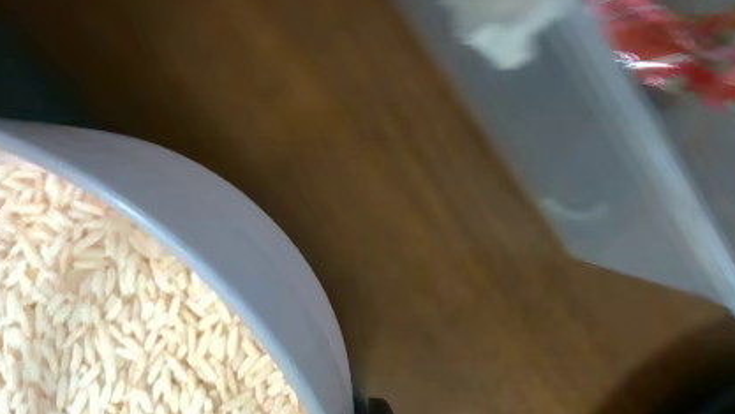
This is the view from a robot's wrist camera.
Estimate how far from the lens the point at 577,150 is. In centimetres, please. 21.5 centimetres.
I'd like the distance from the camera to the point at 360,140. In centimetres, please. 24.3 centimetres.
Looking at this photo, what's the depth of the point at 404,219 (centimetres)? 25.3 centimetres.
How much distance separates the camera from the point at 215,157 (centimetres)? 22.1 centimetres.
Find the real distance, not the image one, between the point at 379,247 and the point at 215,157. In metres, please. 0.079 metres.
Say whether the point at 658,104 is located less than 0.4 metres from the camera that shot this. Yes.
